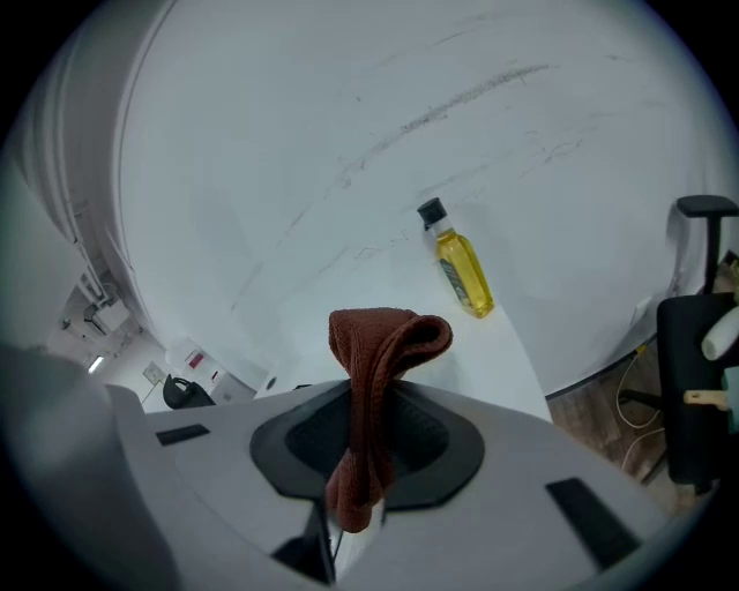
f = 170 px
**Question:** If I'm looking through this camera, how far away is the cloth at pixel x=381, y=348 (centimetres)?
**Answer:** approximately 9.5 cm

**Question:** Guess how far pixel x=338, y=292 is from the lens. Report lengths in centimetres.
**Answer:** approximately 39.9 cm

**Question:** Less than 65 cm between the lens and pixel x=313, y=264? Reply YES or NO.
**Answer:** YES

